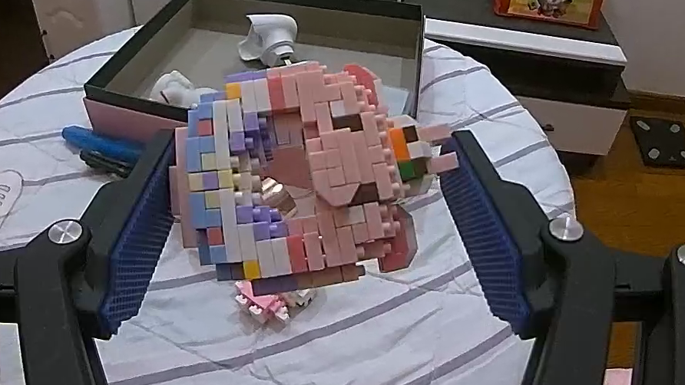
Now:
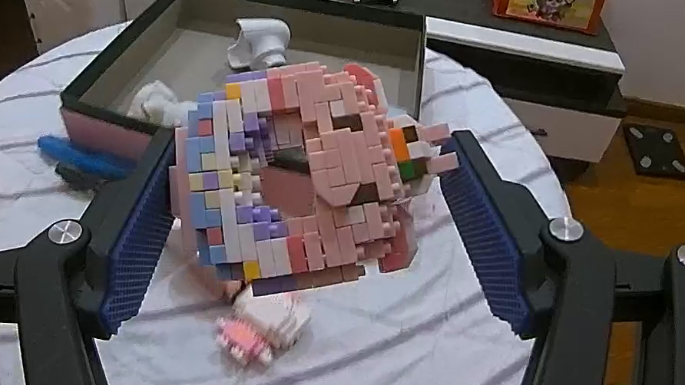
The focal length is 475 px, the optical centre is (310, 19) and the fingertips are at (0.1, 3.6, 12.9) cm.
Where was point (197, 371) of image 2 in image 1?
[217, 332]
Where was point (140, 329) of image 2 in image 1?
[160, 295]
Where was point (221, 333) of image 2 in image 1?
[240, 294]
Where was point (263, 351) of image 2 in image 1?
[280, 310]
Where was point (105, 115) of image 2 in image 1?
[128, 102]
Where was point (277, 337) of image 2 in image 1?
[292, 295]
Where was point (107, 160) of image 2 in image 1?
[127, 145]
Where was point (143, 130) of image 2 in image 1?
[162, 114]
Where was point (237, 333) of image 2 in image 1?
[254, 296]
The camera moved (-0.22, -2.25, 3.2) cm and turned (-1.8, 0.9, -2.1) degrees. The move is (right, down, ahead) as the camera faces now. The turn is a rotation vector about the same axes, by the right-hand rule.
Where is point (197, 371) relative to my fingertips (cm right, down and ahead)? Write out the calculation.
In image 1: (217, 332)
Lens distortion: too large to triangulate
Estimated depth ≈ 21.2 cm
Right of the camera ≈ -6.5 cm
Down from the camera ≈ 20.3 cm
From the fingertips = (right, down, depth) - fingertips = (-6.5, 20.3, 21.2) - (0.1, 3.6, 12.9) = (-6.6, 16.7, 8.3) cm
Between the fingers? no
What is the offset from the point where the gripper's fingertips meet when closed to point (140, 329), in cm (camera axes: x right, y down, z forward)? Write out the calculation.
In image 1: (160, 295)
Lens distortion: too large to triangulate
Estimated depth ≈ 23.1 cm
Right of the camera ≈ -10.4 cm
Down from the camera ≈ 19.0 cm
From the fingertips = (right, down, depth) - fingertips = (-10.4, 19.0, 23.1) - (0.1, 3.6, 12.9) = (-10.5, 15.4, 10.2) cm
Between the fingers? no
